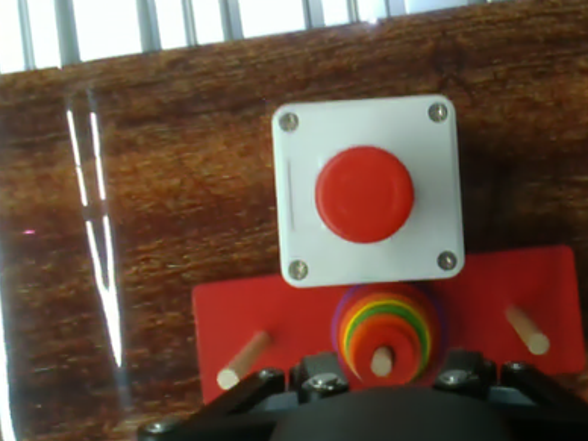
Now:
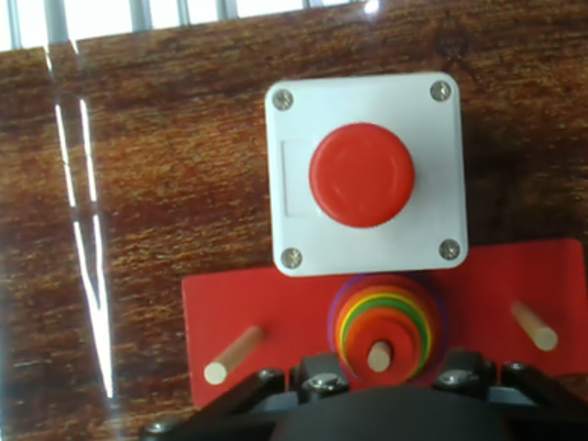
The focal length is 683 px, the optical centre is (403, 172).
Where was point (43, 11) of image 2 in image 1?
[55, 33]
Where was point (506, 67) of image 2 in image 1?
[500, 83]
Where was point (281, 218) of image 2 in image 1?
[287, 232]
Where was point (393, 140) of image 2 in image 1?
[393, 161]
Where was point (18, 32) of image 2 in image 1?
[32, 52]
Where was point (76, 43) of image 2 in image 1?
[88, 63]
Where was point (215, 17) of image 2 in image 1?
[221, 37]
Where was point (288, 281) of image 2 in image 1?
[294, 290]
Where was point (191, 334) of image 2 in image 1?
[201, 339]
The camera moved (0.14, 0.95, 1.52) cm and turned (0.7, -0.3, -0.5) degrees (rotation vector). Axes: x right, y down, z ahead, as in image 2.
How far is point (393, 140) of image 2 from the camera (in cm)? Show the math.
In image 1: (393, 161)
Lens distortion: small
Corrected for the turn = (393, 161) rotated by (-0.7, 0.3, 0.5) degrees = (397, 169)
Shift in y = 169 - 140 = 29 px
Pixels from centre = 169 - 172 = -3 px
Depth = (focal length · move down - pixels from centre · move ahead) / shift = (683 · 0.95 - (-3) · 1.52) / 29 = (648.85 - (-4.56)) / 29 = 653.41 / 29 = 22.5 cm
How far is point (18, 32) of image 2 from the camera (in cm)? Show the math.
In image 1: (32, 52)
Lens distortion: small
Corrected for the turn = (32, 52) rotated by (-0.7, 0.3, 0.5) degrees = (38, 58)
Shift in y = 58 - 32 = 26 px
Pixels from centre = 58 - 172 = -114 px
Depth = (focal length · move down - pixels from centre · move ahead) / shift = (683 · 0.95 - (-114) · 1.52) / 26 = (648.85 - (-173.28)) / 26 = 822.13 / 26 = 31.6 cm
